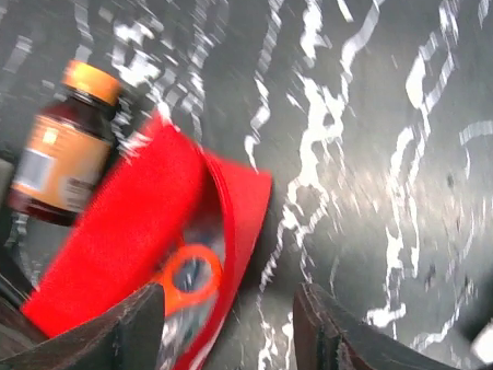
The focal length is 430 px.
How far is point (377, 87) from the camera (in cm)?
25.6
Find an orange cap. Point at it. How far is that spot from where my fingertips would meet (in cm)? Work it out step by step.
Where the fingertips would meet: pixel (227, 290), depth ≈ 14.9 cm
Orange cap: pixel (92, 81), depth ≈ 26.0 cm
Ahead = object depth − fingertip depth = 26.0 − 14.9 = 11.1 cm
Right of the fingertips ≈ -8.8 cm
Down from the fingertips ≈ -11.4 cm
Straight-line distance = √(ahead² + right² + down²) = √(11.1² + (-8.8)² + (-11.4)²) = 18.2 cm
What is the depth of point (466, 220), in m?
0.25
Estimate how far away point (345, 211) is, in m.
0.26
